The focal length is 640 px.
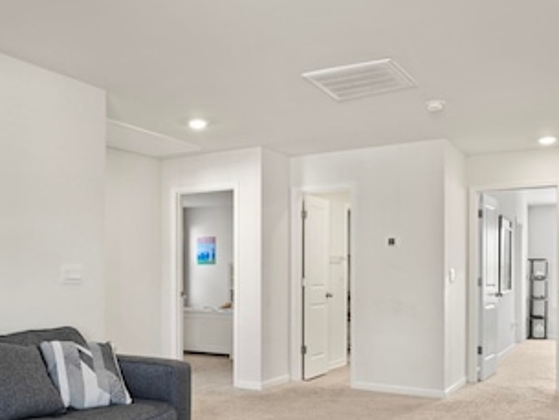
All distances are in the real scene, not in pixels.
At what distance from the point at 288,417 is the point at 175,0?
10.5 ft

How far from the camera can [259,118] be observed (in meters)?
5.08

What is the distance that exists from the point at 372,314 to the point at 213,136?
2.28 meters

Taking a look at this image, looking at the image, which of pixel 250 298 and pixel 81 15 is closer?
pixel 81 15

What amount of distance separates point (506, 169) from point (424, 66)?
3.04 metres

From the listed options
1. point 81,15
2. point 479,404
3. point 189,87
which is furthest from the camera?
point 479,404

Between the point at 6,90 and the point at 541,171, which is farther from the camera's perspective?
the point at 541,171

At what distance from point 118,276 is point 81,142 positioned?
80.2 inches

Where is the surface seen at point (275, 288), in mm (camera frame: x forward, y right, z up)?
(6286, -44, -791)

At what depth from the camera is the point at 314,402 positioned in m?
5.41

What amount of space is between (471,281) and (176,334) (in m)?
3.05

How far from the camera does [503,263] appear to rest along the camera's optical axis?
328 inches

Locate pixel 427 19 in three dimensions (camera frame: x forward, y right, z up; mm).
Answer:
(3284, 712, 916)

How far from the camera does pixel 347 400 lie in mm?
5505

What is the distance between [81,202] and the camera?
13.3 ft

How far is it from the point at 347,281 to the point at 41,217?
182 inches

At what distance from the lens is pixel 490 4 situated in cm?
314

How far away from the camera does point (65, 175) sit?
3945mm

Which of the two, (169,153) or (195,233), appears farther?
(195,233)

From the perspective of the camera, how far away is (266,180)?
624 cm

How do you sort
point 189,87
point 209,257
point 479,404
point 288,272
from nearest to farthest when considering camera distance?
point 189,87
point 479,404
point 288,272
point 209,257

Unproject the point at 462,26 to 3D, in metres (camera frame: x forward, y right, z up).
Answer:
(3.38, 0.90, 0.90)

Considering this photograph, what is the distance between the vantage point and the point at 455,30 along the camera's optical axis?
3.42 m
